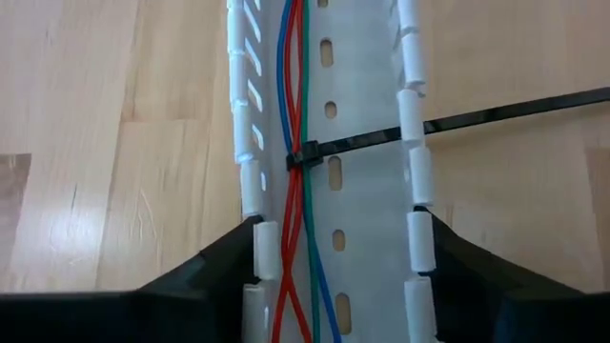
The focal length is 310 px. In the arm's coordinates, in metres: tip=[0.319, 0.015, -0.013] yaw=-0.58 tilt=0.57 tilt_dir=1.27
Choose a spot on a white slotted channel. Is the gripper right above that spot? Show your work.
White slotted channel: pixel (367, 219)
Where the gripper would land: (338, 228)
Error right in the picture ≈ 0.011 m
Error up in the picture ≈ 0.003 m
Picture right, in the arm's axes = (cos(yaw), sin(yaw)) = (cos(-0.58), sin(-0.58)) = (0.836, -0.548)
Picture up, in the arm's axes = (-sin(yaw), cos(yaw)) = (0.548, 0.836)
Move = error right · picture right + error up · picture up = 0.011 · (0.836, -0.548) + 0.003 · (0.548, 0.836) = (0.011, -0.004) m
New position = tip + move = (0.319, 0.015) + (0.011, -0.004) = (0.330, 0.011) m
Distance to move = √(0.011² + (-0.004)²) = 0.012 m
Lined up (within 0.02 m)? 0.012 < 0.02, so yes
